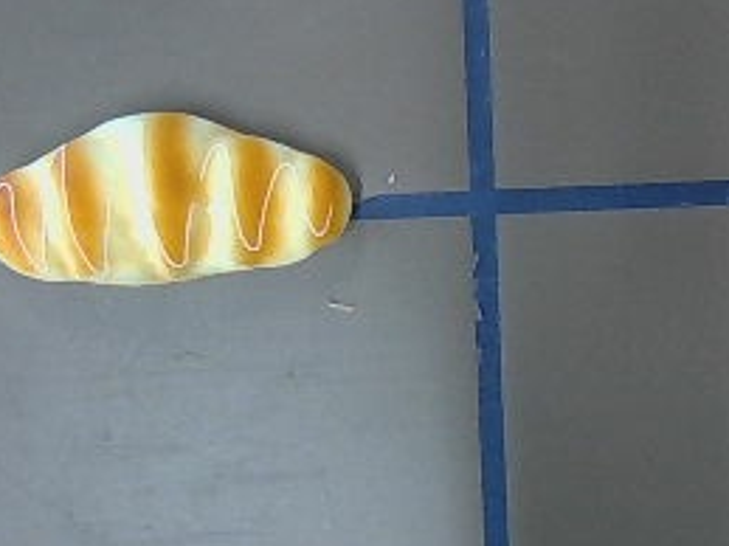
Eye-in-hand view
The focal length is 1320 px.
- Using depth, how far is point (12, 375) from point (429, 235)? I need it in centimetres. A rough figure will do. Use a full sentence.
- Measured in 3D, the distance from point (12, 375) to point (429, 235) is 17 cm.
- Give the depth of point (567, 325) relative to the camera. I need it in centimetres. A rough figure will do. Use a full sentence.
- In this image, the depth of point (567, 325) is roughly 52 cm.
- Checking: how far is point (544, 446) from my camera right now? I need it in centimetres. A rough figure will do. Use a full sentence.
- The depth of point (544, 446) is 52 cm.
